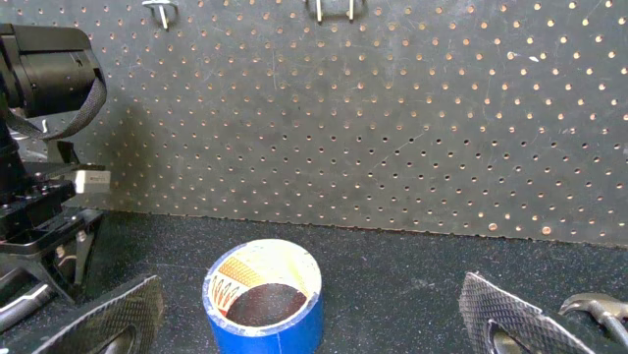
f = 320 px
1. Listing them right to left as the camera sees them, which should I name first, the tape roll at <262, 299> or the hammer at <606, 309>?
the hammer
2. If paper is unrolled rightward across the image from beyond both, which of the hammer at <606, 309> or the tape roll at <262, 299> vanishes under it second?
the hammer
